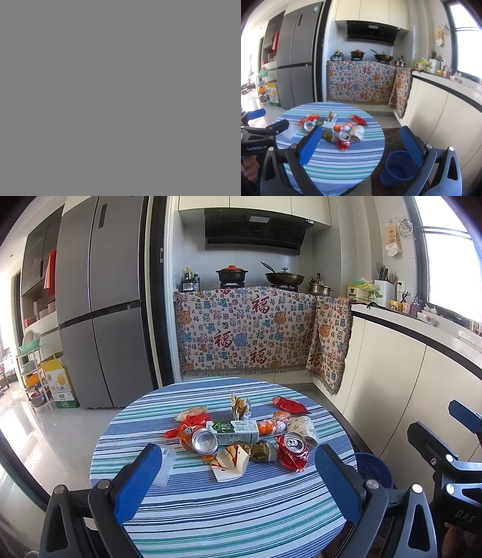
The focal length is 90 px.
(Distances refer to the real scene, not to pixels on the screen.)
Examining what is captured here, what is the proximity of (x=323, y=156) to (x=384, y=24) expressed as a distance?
170.5 cm

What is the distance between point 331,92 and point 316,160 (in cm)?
108.2

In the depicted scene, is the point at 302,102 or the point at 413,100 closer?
the point at 413,100

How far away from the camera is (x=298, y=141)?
1.047 ft

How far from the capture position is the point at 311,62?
1.050 metres

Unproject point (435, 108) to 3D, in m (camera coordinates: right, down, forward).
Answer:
(0.583, 0.071, 0.543)

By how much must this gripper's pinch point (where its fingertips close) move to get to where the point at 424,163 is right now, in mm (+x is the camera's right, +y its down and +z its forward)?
(50, 14, -83)

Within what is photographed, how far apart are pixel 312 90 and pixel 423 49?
6.028 ft

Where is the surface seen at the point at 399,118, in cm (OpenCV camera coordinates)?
(51.6, 25.3, 113.9)

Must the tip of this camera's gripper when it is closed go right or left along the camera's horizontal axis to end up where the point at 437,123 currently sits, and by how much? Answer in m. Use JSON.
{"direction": "right", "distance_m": 0.579}

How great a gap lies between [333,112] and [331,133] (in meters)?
0.247

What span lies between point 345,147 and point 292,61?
1.400 m

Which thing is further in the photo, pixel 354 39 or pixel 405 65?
pixel 354 39

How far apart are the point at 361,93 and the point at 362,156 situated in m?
1.020

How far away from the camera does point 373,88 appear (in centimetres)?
126.0

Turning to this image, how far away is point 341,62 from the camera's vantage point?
1.114m

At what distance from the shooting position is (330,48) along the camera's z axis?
115.1cm

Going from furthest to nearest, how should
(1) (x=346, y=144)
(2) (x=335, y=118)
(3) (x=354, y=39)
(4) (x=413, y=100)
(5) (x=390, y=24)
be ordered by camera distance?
1. (3) (x=354, y=39)
2. (5) (x=390, y=24)
3. (4) (x=413, y=100)
4. (2) (x=335, y=118)
5. (1) (x=346, y=144)

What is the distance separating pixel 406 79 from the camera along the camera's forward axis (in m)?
0.988

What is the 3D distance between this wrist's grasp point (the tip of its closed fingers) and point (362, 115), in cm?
49.4

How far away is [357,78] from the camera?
1.198m

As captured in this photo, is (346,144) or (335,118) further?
(335,118)

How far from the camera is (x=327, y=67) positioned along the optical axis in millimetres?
1125

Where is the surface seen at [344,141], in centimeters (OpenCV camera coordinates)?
(-6.4, 16.8, 33.2)

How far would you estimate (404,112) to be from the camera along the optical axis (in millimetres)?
1054

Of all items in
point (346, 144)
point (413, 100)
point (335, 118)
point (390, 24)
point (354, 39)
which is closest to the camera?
point (346, 144)

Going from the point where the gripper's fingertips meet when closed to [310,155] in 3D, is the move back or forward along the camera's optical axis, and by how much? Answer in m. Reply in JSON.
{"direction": "back", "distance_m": 0.055}
